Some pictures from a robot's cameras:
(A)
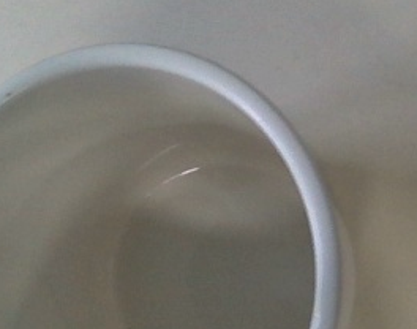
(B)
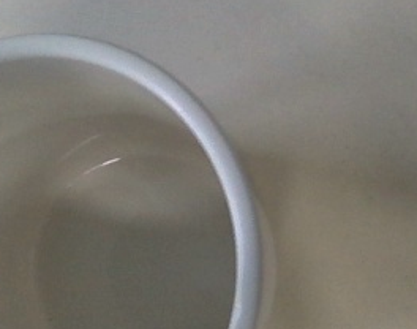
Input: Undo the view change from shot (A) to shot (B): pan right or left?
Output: Left
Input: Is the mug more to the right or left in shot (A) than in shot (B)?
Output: Right
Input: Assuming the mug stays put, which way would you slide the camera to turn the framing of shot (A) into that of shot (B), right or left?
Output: Right
